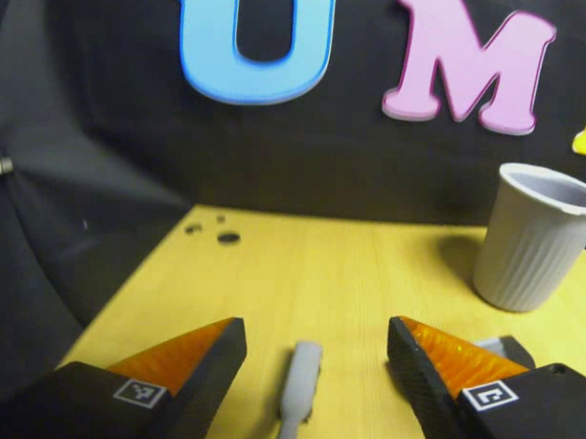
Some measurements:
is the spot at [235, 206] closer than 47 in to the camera Yes
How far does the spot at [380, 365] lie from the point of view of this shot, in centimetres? The spot at [380, 365] sits about 34.8 cm away.
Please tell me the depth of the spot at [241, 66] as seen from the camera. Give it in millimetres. 443 mm from the camera.
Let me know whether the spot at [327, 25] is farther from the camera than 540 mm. No
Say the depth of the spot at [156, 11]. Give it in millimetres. It's roughly 384 mm from the lens.
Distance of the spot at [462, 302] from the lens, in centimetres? Looks like 44.6 cm.
